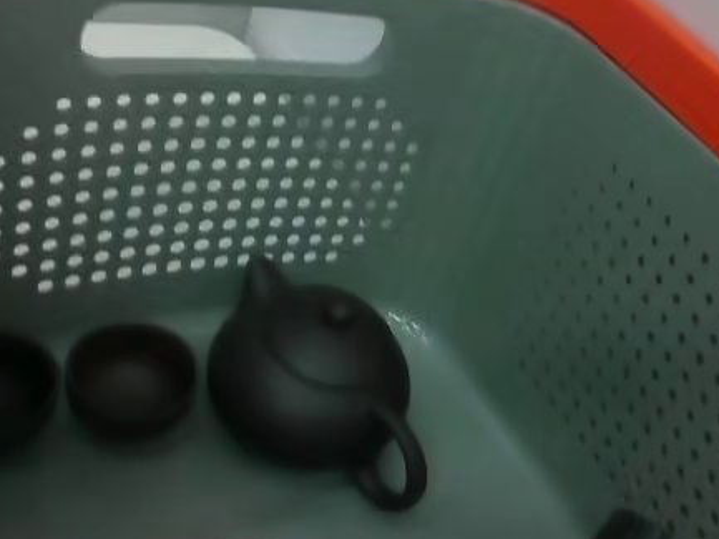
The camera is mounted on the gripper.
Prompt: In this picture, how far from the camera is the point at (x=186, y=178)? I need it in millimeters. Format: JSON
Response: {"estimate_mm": 387}

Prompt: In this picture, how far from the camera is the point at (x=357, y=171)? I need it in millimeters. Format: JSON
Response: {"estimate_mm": 416}

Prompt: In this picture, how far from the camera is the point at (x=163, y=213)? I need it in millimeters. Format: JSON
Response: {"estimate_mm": 395}

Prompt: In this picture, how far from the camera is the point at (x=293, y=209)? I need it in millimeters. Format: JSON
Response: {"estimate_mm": 419}

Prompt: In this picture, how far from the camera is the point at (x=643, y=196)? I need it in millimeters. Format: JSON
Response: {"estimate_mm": 357}

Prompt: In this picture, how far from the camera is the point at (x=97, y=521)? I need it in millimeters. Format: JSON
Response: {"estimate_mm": 362}

